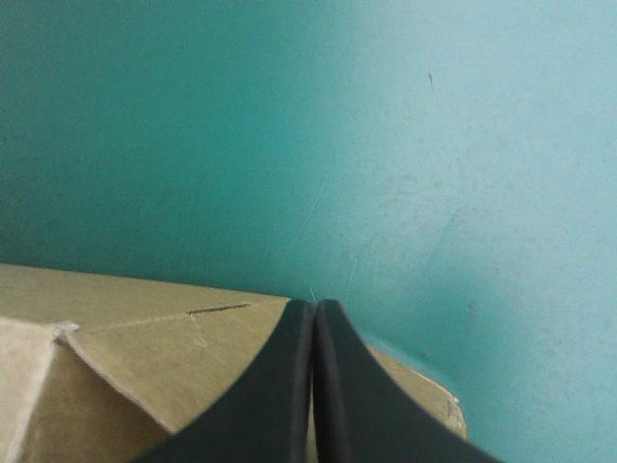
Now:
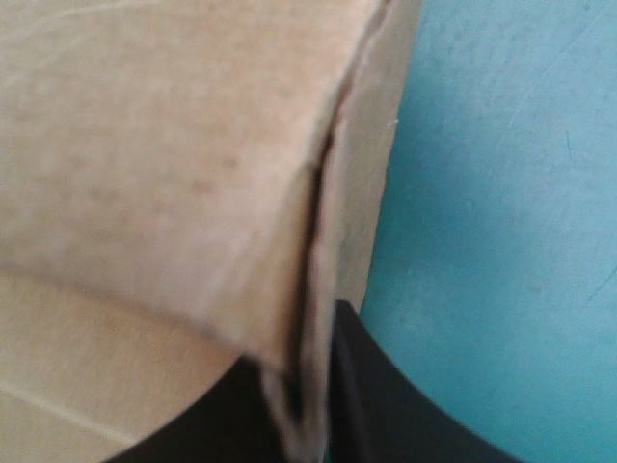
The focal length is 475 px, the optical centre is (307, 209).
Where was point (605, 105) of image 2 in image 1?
[328, 266]
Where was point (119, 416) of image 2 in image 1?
out of view
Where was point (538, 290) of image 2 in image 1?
hidden
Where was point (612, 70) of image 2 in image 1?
[327, 244]
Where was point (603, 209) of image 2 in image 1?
hidden
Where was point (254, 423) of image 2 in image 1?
on the gripper
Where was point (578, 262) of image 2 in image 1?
hidden
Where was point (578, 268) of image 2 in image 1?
hidden
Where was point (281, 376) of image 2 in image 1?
on the gripper
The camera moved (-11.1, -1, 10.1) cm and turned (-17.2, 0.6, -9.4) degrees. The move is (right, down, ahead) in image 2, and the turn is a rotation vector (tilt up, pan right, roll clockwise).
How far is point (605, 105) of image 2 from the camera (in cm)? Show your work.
Same point in image 1: (328, 266)
Lens distortion: small
With the camera's turn undone = (328, 266) rotated by (17.2, -0.6, 9.4) degrees = (325, 125)
Disparity in x = 325 - 605 = -280 px
Pixels from centre = 325 - 307 = 18 px
Depth = (focal length · move right - pixels from centre · move ahead) / disparity = (475 · (-11.1) - 18 · 10.1) / (-280) = (-5272.5 - 181.8) / (-280) = -5454.3 / (-280) = 19.5 cm
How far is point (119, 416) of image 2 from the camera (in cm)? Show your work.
Same point in image 1: out of view, so can't triangulate
Depth by eye ≈ 22.3 cm
